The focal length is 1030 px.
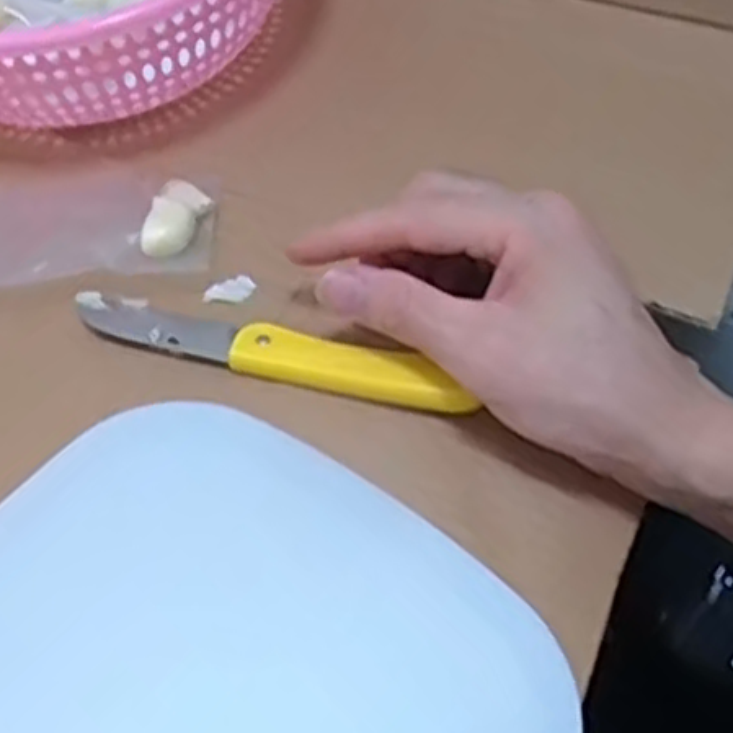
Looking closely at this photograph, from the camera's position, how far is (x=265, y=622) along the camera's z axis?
350 mm

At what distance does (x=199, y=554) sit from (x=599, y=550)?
0.476 ft

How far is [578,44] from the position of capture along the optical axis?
1.752 feet

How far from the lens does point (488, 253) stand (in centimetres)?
36.7

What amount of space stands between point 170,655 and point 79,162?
0.851ft

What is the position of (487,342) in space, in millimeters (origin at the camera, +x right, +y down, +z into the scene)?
(42, -9, 354)

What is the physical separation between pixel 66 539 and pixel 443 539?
0.430ft

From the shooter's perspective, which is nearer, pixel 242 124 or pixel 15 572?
pixel 15 572

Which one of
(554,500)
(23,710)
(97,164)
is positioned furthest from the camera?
(97,164)

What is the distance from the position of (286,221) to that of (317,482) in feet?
0.47

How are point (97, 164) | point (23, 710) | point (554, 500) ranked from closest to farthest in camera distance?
1. point (23, 710)
2. point (554, 500)
3. point (97, 164)

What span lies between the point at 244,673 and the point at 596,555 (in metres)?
0.13

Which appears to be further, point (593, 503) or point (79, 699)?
point (593, 503)

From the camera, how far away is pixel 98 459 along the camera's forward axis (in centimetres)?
37.8

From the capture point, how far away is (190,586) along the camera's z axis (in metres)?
0.35

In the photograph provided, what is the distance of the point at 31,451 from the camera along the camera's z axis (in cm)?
39.6

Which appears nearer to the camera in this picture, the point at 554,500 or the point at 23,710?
the point at 23,710

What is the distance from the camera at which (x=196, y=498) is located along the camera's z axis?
371 mm

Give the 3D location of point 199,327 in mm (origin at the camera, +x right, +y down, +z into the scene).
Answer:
(-68, -16, 418)

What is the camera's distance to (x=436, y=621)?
1.145ft

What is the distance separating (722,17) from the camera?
0.52m

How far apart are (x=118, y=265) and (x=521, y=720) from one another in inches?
9.63

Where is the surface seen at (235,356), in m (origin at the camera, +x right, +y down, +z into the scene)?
(-0.051, -0.004, 0.405)
